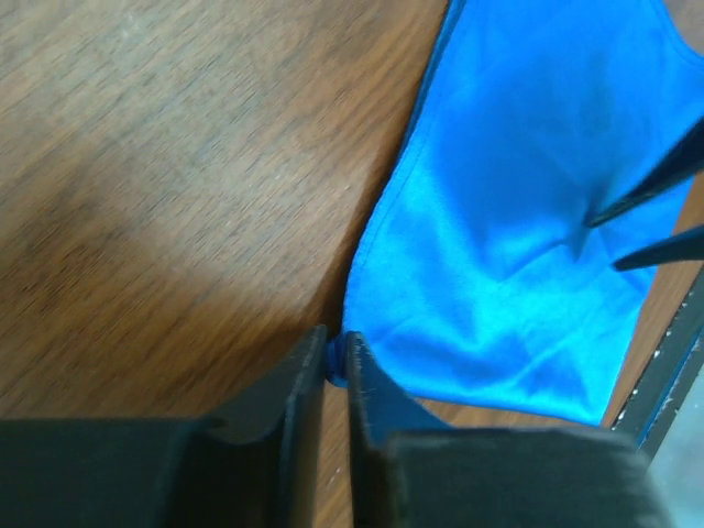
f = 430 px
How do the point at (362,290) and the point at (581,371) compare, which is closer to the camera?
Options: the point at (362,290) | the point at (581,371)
the point at (362,290)
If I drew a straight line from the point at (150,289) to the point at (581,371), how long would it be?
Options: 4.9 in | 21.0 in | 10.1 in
10.1 in
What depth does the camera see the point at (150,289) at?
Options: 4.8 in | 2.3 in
4.8 in
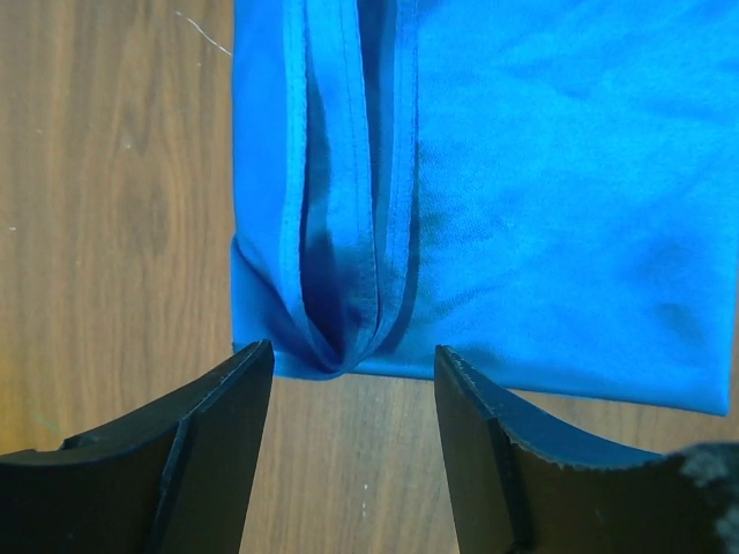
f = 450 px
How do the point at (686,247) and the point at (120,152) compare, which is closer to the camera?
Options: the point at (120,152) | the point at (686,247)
the point at (686,247)
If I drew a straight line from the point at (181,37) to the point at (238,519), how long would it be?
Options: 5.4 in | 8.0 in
8.0 in
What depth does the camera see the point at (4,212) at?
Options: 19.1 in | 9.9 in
9.9 in
